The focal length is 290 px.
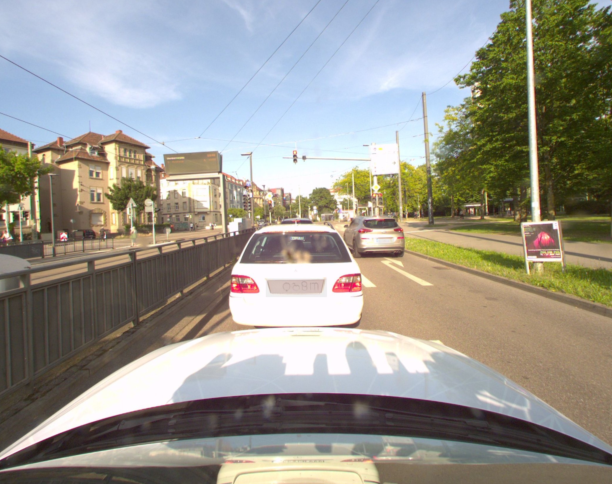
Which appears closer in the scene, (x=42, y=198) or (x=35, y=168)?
(x=35, y=168)

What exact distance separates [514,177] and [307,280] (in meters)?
16.0

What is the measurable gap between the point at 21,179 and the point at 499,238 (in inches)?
1623

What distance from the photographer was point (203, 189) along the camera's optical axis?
2895 inches

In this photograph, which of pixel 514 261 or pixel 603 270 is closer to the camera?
pixel 603 270

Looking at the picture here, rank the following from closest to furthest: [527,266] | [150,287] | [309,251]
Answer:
[309,251], [150,287], [527,266]

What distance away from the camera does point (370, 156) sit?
61.0 feet

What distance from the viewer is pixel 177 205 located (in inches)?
2969

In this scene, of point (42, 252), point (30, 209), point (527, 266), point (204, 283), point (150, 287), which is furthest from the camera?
point (30, 209)

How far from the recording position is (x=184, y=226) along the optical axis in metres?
74.5

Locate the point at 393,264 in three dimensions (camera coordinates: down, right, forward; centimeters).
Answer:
(71, 283, 955)

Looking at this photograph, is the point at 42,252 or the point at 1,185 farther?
the point at 1,185

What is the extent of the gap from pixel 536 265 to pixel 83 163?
5528cm

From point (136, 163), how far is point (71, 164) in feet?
29.9

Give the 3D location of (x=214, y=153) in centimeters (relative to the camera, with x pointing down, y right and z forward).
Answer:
(-261, -276, 828)

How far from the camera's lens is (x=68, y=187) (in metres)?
42.9

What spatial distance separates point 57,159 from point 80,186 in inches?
265

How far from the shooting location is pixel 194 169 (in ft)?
27.6

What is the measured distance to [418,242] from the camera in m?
14.6

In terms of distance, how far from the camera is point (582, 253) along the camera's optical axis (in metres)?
8.67

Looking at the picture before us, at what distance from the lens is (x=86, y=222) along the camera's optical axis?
43.3 metres

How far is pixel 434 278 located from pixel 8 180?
3914 cm

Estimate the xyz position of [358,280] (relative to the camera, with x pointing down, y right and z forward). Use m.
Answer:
(0.47, 0.65, 3.70)
